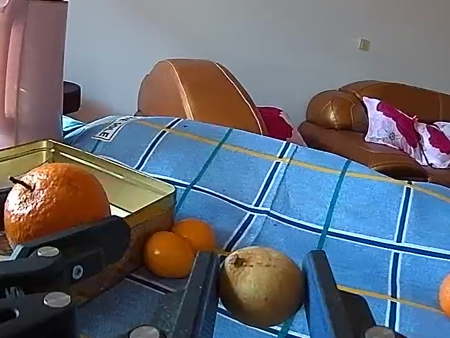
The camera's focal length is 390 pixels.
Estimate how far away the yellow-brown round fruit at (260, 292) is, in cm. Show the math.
True span ≈ 2.4 cm
Opposite edges: (254, 326), (270, 247)
Span in the image = √((270 - 254)² + (326 - 247)²) = 81 px
Depth = focal length × true span / span in the image = 390 × 2.4 / 81 = 11.6 cm
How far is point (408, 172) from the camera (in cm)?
213.6
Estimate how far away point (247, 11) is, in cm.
251.1
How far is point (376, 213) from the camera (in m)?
0.39
